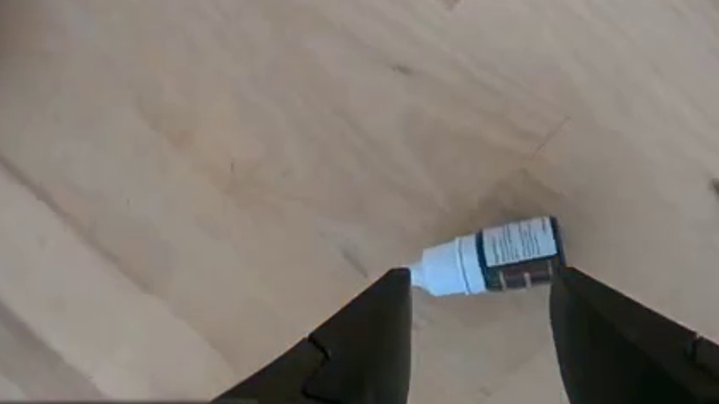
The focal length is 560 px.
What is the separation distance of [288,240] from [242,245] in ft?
0.056

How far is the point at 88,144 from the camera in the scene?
20.3 cm

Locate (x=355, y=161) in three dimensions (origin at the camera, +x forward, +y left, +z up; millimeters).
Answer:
(176, 1, 13)

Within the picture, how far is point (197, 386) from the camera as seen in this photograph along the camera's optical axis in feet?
0.687

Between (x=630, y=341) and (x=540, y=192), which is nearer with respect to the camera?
(x=630, y=341)

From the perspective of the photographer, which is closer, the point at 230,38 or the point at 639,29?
the point at 639,29

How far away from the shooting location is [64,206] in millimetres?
211

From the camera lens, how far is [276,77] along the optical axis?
0.178 m

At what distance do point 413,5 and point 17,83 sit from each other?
0.142 m

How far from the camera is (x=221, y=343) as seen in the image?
0.665ft

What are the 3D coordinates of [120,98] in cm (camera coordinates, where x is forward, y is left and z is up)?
(19.5, 7.9, 3.5)

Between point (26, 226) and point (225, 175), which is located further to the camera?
point (26, 226)

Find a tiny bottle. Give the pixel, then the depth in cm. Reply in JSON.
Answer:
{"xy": [487, 255], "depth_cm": 15.1}

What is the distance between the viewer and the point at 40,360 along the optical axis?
0.747 feet

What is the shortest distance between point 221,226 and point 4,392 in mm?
122

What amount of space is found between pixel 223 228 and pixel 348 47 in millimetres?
74

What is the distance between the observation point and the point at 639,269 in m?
0.156

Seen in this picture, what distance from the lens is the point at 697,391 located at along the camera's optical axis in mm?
56
